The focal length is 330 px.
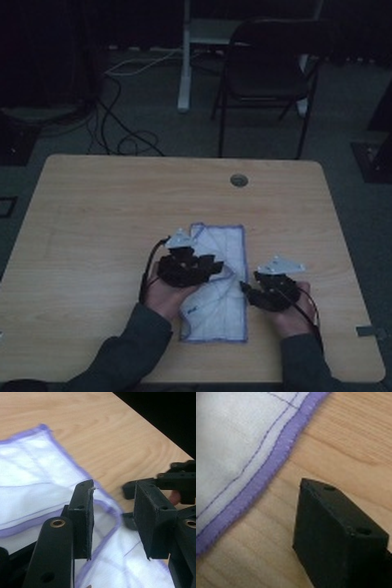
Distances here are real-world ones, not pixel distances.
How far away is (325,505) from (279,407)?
7.2cm

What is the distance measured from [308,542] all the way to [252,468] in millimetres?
45

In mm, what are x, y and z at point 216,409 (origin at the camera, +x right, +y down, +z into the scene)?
(-32, -34, 134)

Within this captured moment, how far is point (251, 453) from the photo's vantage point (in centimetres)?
12.7

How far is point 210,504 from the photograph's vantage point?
0.370ft

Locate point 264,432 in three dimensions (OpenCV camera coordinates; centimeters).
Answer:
(-1.2, -2.3, 13.3)

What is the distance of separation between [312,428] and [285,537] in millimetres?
49

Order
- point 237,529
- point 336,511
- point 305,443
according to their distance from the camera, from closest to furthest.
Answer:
1. point 336,511
2. point 237,529
3. point 305,443

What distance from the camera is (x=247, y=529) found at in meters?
0.112

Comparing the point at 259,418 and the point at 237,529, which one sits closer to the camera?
the point at 237,529

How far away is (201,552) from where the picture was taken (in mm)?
104

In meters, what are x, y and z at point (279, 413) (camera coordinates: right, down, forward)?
(-0.006, -0.032, 0.139)

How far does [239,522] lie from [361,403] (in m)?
0.077

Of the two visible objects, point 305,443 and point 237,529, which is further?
point 305,443

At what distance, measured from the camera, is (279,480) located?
0.408ft

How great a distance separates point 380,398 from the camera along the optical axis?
155 millimetres

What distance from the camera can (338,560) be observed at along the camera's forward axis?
0.242 ft

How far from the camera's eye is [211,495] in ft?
0.377

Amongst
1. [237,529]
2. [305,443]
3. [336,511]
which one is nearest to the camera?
[336,511]

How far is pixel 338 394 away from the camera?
152mm

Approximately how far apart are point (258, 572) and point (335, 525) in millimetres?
41

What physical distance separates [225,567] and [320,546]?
0.121 ft
